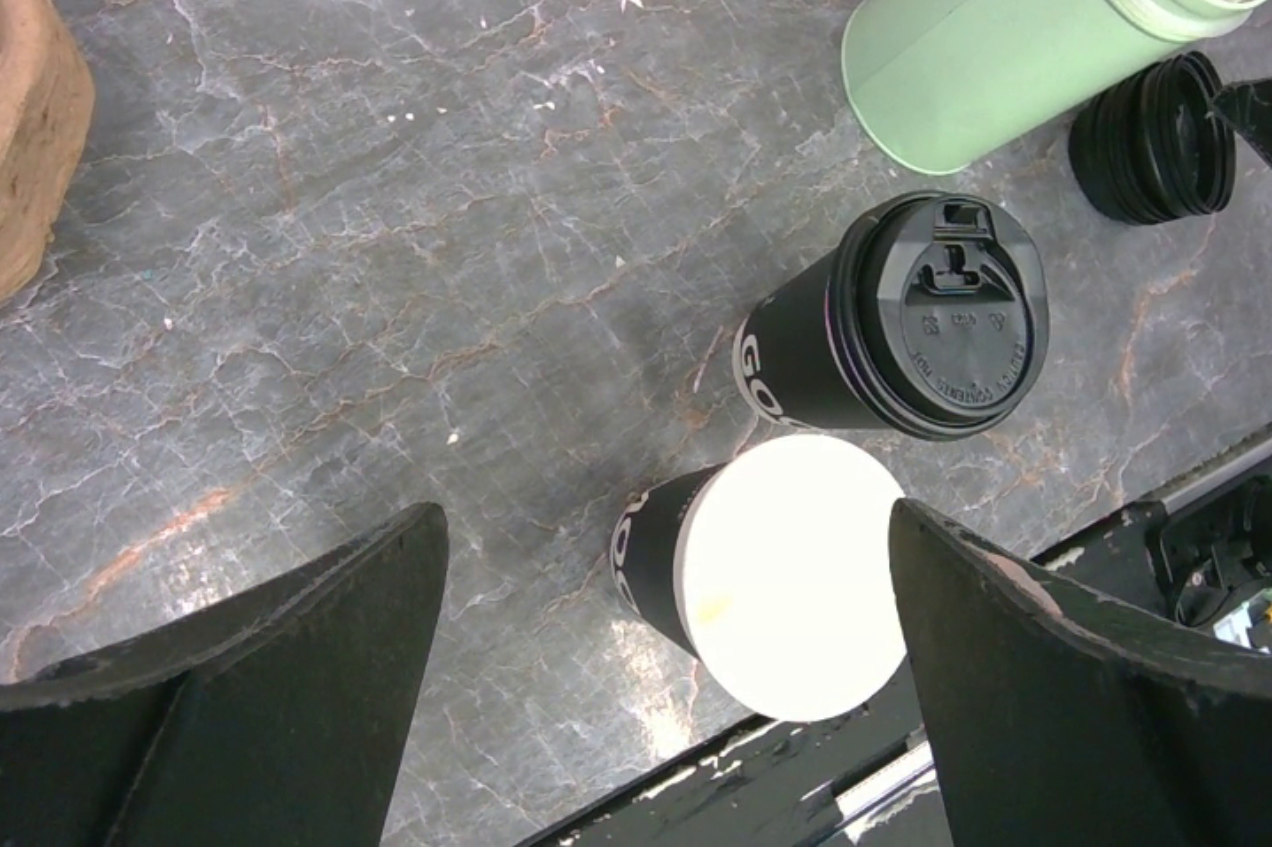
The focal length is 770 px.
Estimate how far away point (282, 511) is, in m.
0.279
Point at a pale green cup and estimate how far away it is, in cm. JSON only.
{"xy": [968, 66], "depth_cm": 34.1}
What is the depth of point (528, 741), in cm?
30.6
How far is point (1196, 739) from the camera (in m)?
0.061
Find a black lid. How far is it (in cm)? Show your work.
Pixel: (952, 293)
Edges: (931, 199), (978, 430)
Size in pixels = √((978 − 931)² + (430 − 199)²) = 236 px
True size ≈ 8.1 cm
Distance from the camera = focal length × true size ÷ size in pixels = 770 × 8.1 ÷ 236 = 26.4 cm
